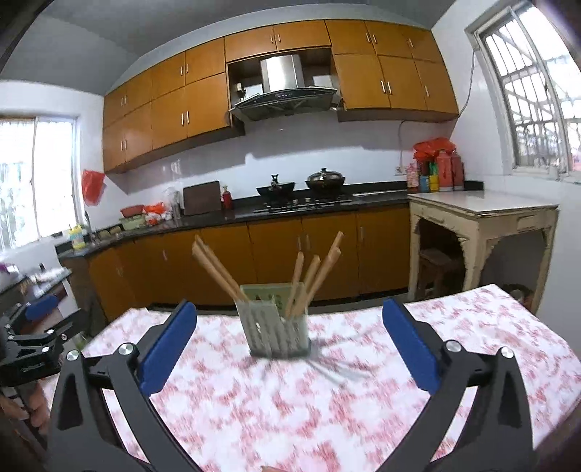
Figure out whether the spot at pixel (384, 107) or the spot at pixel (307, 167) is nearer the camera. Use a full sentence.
Of the spot at pixel (307, 167) and the spot at pixel (384, 107), the camera is closer to the spot at pixel (384, 107).
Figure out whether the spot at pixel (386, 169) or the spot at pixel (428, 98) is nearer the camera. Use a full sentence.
Of the spot at pixel (428, 98) and the spot at pixel (386, 169), the camera is closer to the spot at pixel (428, 98).
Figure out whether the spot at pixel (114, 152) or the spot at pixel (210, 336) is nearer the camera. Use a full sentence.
Of the spot at pixel (210, 336) and the spot at pixel (114, 152), the camera is closer to the spot at pixel (210, 336).
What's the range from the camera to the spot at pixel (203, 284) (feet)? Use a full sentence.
The z-distance from the camera to the spot at pixel (203, 284) is 5.7 feet.
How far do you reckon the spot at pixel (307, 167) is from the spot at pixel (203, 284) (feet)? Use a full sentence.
The distance from the spot at pixel (307, 167) to the spot at pixel (203, 284) is 4.5 feet.
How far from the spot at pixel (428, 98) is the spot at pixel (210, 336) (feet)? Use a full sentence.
Measured point to point, the spot at pixel (210, 336) and the spot at pixel (428, 98) are 7.1 feet apart.
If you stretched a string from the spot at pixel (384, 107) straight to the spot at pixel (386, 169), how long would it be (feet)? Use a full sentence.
The distance of the spot at pixel (384, 107) from the spot at pixel (386, 169) is about 2.0 feet.
